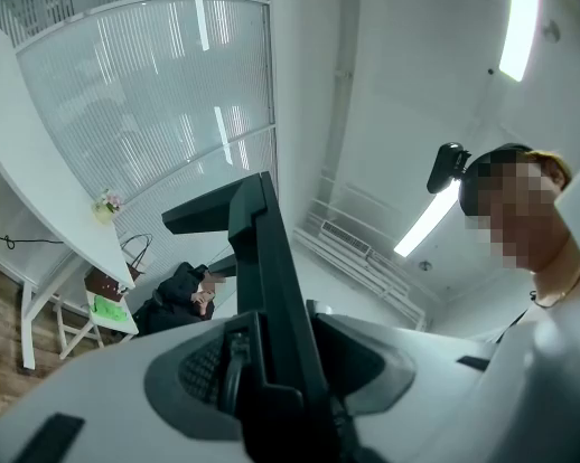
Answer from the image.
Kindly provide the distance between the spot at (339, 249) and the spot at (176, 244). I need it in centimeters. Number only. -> 242.4
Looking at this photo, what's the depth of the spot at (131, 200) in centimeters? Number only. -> 80.8
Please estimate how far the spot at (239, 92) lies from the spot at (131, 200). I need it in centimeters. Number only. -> 110.6
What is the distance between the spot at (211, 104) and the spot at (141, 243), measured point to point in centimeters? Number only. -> 111.1
